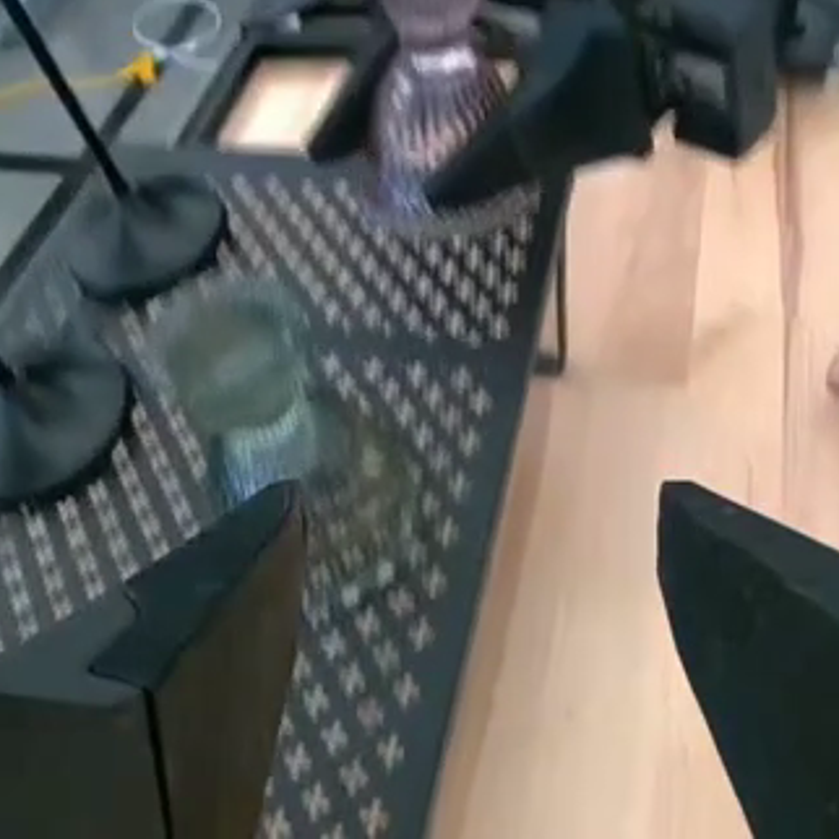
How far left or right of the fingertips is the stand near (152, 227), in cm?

left 11.4 cm

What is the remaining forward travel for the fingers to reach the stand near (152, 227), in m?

0.238 m

